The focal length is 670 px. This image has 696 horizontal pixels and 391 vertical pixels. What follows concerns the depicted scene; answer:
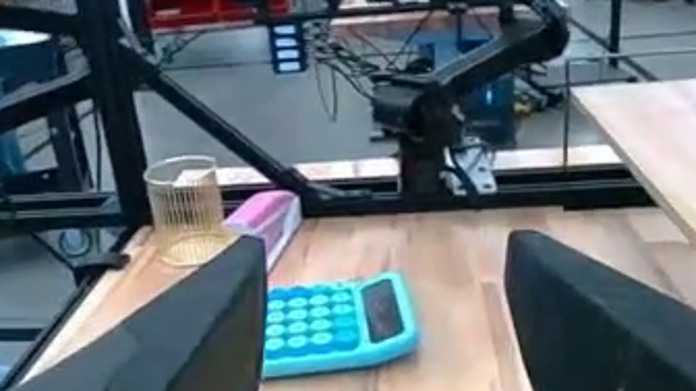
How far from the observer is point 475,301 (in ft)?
2.063

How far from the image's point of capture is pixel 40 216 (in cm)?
87.6

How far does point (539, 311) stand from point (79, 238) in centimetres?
83.2

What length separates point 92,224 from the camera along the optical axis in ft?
2.812

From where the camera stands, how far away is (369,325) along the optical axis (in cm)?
57.1

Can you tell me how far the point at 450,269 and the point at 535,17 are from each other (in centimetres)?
35.6

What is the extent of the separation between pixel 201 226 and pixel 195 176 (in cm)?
6.0

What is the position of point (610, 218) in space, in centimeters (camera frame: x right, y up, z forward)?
(28.9, -2.4, 75.1)

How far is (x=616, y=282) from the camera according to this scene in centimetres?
8.9

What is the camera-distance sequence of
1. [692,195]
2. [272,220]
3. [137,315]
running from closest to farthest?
1. [137,315]
2. [692,195]
3. [272,220]

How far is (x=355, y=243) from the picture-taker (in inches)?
29.84

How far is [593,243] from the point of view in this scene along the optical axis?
703 millimetres

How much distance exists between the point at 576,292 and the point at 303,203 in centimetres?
74.6

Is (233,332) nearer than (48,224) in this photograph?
Yes

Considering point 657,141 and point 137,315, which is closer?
point 137,315

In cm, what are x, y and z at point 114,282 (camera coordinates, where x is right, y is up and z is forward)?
(-25.4, -9.4, 72.5)

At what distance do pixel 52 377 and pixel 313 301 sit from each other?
54.9 centimetres

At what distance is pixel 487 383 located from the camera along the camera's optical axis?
526 millimetres

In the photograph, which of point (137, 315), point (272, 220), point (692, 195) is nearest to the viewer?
point (137, 315)

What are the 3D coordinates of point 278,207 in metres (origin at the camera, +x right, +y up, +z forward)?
(-0.077, -0.013, 0.736)

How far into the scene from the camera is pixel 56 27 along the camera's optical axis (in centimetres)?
76.3

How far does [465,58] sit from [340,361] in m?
0.426

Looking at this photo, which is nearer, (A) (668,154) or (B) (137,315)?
(B) (137,315)
